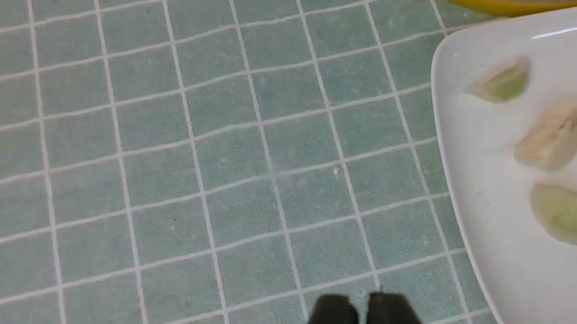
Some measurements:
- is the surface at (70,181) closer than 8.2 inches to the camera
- No.
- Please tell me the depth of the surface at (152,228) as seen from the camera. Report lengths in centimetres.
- 47.4 centimetres.
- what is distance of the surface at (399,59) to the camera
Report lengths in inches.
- 20.0 inches.
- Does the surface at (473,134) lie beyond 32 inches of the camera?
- No.
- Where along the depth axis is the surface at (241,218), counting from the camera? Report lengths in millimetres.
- 470 millimetres.
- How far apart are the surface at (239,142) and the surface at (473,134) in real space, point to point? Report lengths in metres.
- 0.155 metres.
